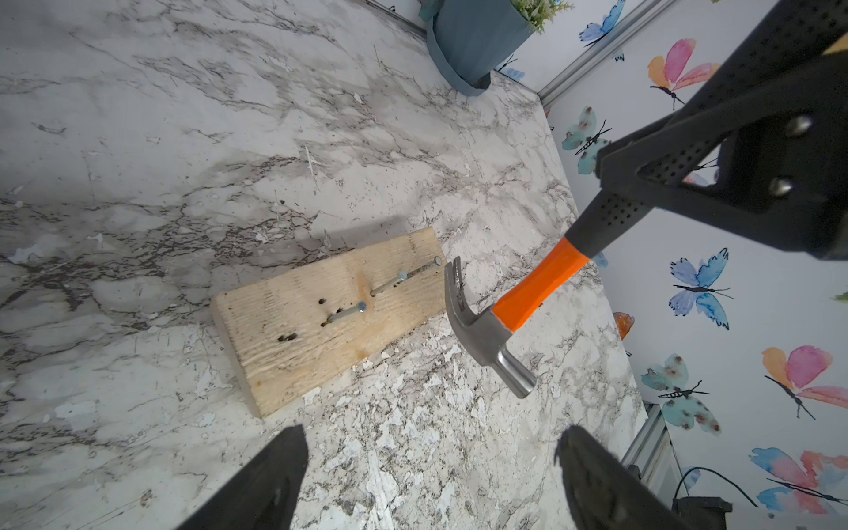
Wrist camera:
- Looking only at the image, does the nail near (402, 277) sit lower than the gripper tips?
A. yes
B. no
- B. no
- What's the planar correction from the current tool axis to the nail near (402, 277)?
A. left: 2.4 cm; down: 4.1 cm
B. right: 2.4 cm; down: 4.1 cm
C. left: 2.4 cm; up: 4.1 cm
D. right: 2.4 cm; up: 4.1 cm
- A. left: 2.4 cm; down: 4.1 cm
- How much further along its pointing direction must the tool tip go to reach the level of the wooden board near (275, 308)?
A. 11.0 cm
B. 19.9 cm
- A. 11.0 cm
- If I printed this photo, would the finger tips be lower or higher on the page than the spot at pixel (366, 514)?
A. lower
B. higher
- B. higher
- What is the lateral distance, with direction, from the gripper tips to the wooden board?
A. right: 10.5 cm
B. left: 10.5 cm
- B. left: 10.5 cm
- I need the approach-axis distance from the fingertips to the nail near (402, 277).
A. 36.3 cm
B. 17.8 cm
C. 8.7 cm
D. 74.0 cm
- B. 17.8 cm
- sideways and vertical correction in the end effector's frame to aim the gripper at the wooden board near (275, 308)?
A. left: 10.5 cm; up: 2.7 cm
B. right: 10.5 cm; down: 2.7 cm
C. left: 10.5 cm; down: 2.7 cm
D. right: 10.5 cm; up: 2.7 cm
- C. left: 10.5 cm; down: 2.7 cm
